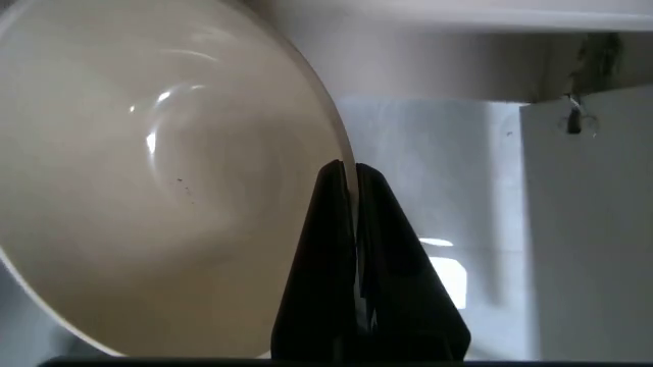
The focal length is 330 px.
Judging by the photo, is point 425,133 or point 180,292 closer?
point 180,292

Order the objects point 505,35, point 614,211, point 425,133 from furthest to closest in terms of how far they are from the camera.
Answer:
point 425,133 → point 505,35 → point 614,211

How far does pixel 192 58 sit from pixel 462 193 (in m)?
0.528

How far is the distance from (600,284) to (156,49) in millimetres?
412

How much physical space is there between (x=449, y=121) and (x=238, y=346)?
1.704 feet

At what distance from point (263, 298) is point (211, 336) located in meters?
0.029

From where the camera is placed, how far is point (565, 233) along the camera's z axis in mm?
366

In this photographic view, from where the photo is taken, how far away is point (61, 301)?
0.480ft

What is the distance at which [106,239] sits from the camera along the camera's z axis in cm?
16.8

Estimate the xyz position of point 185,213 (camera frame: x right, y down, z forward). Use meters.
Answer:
(-0.076, 0.017, 0.181)

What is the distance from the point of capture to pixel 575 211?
34.0cm

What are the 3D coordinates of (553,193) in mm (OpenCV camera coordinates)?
(261, 12, 379)

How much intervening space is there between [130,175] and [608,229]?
377 mm

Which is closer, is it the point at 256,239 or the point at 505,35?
the point at 256,239

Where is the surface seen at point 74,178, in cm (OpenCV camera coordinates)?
(-12.3, -0.2, 16.3)

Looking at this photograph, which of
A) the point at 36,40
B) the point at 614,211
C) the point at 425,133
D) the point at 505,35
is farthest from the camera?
the point at 425,133

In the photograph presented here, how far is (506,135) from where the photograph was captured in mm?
558

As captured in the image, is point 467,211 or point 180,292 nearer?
point 180,292

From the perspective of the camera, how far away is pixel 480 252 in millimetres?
590

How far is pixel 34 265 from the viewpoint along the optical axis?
0.145m

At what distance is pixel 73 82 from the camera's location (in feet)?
0.492

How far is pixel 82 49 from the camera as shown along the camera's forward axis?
5.58 inches

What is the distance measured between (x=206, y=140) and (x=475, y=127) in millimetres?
507
